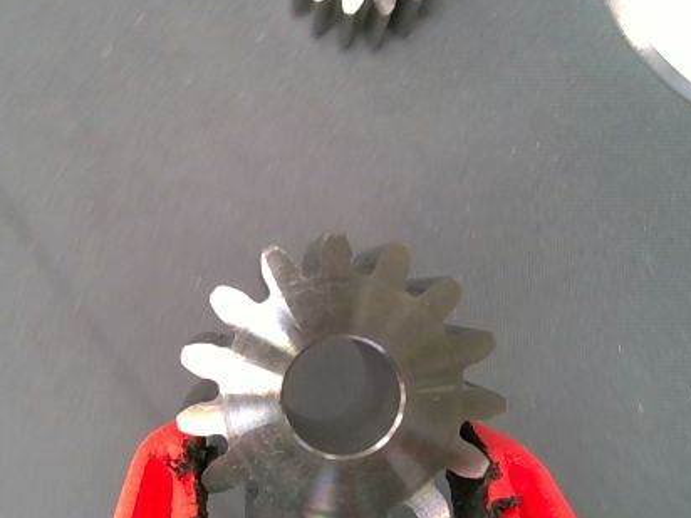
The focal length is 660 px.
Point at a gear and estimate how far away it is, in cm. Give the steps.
Position in the image: (294, 463)
Opposite edges: (220, 490), (447, 315)
Apparent span = √((447 − 220)² + (490 − 315)²) = 287 px
Actual span ≈ 3.6 cm
Distance from the camera = focal length × actual span ÷ apparent span = 660 × 3.6 ÷ 287 = 8.3 cm
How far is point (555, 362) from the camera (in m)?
0.174
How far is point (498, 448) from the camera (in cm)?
8.4
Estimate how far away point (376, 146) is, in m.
0.176
